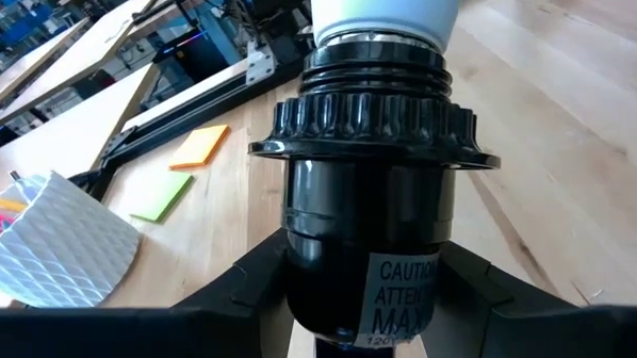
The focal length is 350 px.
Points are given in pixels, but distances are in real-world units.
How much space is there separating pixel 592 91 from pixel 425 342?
0.304 metres

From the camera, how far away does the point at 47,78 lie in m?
2.119

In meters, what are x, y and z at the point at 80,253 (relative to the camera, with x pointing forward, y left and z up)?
(0.348, 0.240, -0.074)

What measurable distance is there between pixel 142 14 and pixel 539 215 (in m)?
2.356

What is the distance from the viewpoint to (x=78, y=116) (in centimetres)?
105.2

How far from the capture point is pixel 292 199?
7.7 cm

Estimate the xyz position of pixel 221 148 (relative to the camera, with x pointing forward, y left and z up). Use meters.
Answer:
(0.493, 0.138, 0.043)

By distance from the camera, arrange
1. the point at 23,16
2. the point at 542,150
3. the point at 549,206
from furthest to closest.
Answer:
the point at 23,16 > the point at 542,150 > the point at 549,206

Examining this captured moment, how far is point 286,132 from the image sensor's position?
0.246 feet

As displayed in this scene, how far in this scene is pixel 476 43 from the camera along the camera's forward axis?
396mm

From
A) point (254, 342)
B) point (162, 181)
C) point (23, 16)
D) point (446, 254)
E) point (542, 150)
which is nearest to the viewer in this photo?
point (254, 342)

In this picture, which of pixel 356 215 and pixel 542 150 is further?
pixel 542 150

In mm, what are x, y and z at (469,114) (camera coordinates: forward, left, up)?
(74, -33, 14)

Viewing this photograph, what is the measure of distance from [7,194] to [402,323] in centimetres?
45.9

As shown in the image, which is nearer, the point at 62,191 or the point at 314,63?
the point at 314,63

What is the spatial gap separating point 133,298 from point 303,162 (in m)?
0.368

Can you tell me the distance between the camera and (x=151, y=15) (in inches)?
77.16

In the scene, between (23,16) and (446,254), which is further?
(23,16)

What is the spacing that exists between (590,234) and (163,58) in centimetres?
255.4

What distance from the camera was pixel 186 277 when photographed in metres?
0.348

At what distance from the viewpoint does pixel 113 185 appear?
0.565 metres

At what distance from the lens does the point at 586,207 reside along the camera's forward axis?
0.736ft

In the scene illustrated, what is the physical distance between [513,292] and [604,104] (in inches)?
11.58
